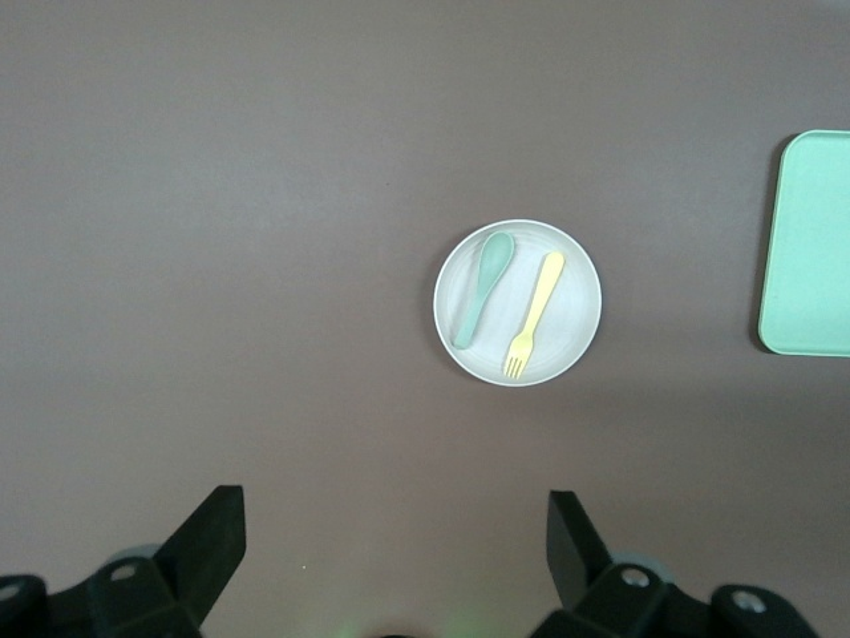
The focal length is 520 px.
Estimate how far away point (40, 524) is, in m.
0.68
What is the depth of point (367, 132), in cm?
60.8
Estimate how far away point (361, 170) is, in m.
0.61
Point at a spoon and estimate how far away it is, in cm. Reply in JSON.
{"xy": [497, 251], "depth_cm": 61.1}
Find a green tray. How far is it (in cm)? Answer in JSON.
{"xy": [806, 278], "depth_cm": 61.9}
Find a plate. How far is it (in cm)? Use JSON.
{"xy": [567, 324], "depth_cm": 63.4}
